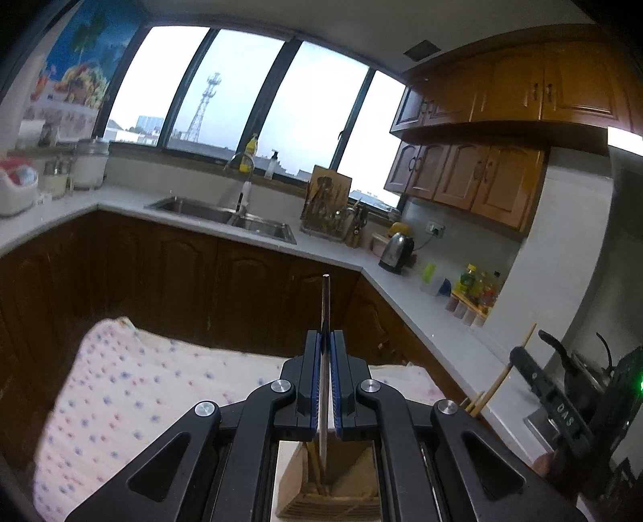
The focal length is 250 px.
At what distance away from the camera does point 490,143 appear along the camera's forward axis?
3.066ft

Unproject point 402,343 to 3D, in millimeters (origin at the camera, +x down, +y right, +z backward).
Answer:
(261, 285, -846)

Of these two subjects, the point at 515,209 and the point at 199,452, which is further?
the point at 515,209

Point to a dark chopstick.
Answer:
(324, 313)

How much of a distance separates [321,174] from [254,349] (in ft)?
3.734

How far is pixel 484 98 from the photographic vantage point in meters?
0.834

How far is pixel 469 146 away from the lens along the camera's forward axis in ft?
3.568

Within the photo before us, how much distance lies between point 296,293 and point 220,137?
132.7 cm

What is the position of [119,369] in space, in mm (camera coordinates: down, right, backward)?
(159, -327, -280)

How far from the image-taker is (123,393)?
24.7cm

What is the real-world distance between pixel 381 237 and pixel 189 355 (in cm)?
151.6

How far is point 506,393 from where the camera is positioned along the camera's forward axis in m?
0.485

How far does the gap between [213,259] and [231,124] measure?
118.2 centimetres

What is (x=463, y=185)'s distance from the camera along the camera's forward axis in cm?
110.7

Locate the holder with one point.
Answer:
(330, 494)

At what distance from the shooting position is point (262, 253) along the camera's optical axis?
3.536 feet

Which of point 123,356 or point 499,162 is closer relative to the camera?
point 123,356

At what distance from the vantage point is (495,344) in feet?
2.628
